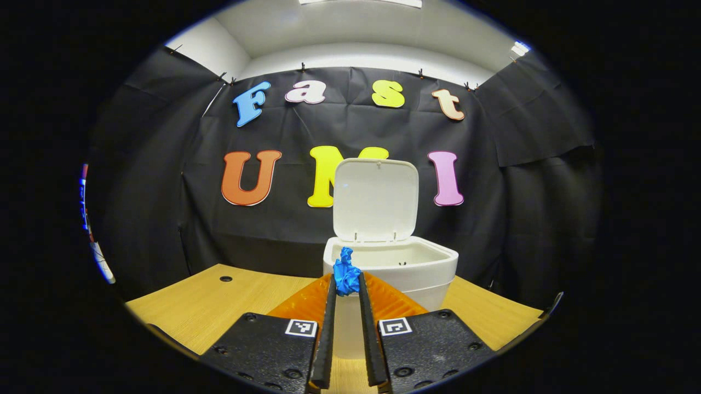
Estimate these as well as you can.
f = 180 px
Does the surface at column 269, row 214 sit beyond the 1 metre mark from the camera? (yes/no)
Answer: no
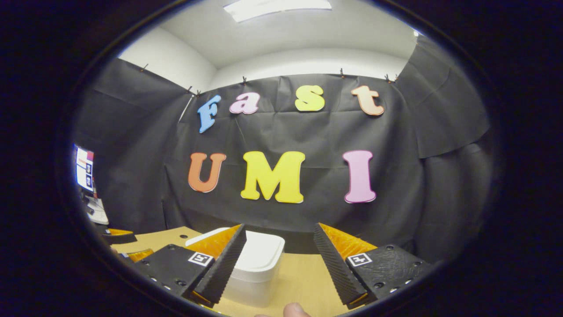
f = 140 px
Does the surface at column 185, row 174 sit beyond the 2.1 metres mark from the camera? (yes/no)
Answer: no
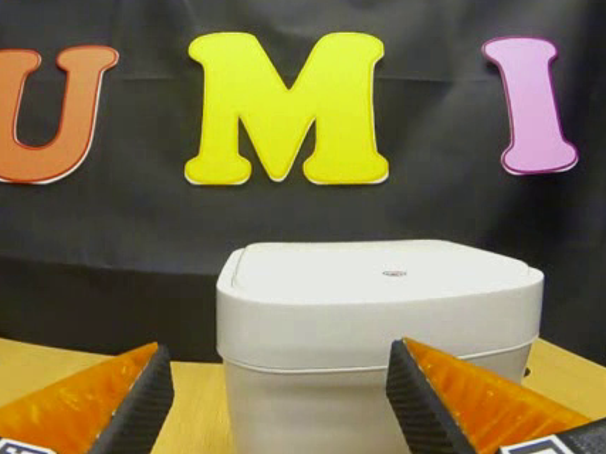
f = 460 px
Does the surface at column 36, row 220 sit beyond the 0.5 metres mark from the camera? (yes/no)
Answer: yes
